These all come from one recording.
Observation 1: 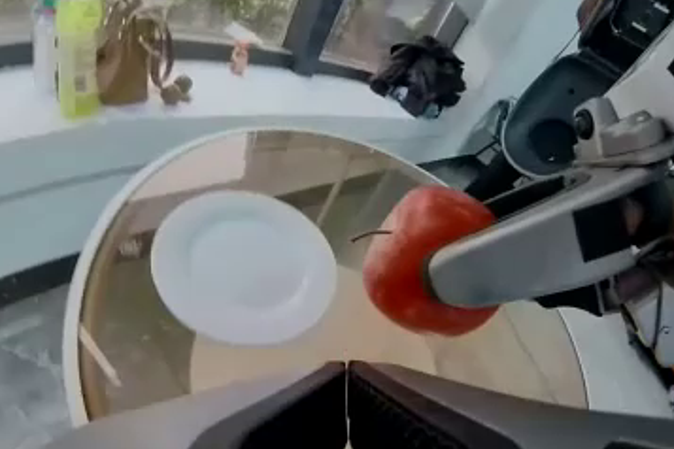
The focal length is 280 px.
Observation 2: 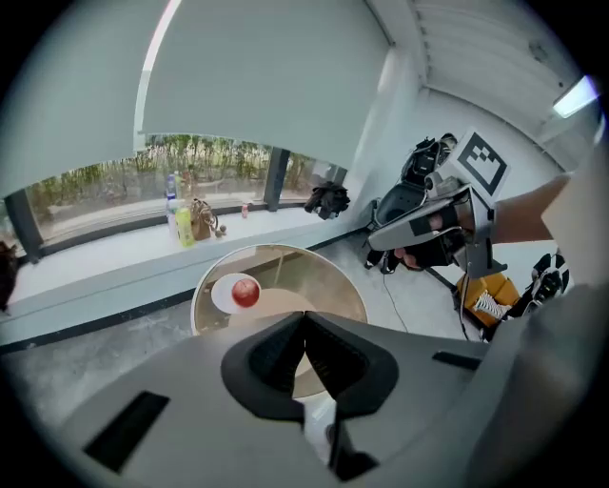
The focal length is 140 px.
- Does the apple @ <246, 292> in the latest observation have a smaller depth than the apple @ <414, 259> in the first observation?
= Nope.
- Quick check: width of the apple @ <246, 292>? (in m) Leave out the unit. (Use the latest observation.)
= 0.075
